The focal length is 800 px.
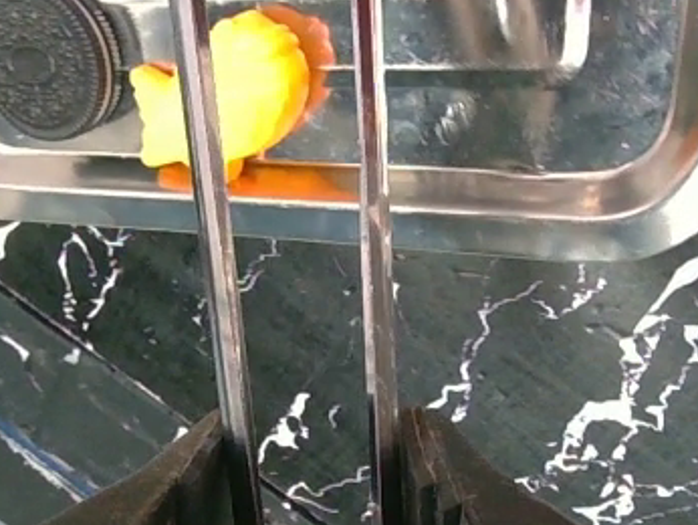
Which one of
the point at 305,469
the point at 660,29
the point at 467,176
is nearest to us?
the point at 660,29

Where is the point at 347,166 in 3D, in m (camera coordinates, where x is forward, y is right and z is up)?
(0.229, 0.000, 0.027)

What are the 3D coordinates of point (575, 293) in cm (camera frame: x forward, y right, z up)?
(21.8, 6.3, -0.9)

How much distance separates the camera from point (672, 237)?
0.193m

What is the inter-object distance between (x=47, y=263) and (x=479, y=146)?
0.161m

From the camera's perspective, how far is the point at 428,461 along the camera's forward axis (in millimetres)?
112

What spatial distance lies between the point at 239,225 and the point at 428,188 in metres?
0.056

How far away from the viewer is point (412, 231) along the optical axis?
0.727 feet

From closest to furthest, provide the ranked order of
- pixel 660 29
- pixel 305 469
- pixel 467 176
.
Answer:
pixel 660 29 < pixel 467 176 < pixel 305 469

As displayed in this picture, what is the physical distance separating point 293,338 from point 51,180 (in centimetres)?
9.4

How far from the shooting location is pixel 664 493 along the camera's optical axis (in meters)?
0.231

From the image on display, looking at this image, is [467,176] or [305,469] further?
[305,469]

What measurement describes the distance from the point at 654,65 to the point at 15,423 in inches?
10.88

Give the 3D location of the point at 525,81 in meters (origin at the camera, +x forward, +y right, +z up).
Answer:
(0.202, 0.044, 0.045)

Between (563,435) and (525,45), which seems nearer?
(525,45)

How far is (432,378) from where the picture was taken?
9.63 inches

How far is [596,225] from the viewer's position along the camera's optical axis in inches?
7.91

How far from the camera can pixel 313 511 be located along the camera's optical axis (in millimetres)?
285

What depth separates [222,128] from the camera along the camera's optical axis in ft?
0.713

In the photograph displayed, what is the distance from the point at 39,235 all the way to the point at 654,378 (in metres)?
0.207

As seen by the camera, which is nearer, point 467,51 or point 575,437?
point 467,51

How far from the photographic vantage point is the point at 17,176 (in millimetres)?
267

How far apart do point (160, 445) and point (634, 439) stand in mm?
176
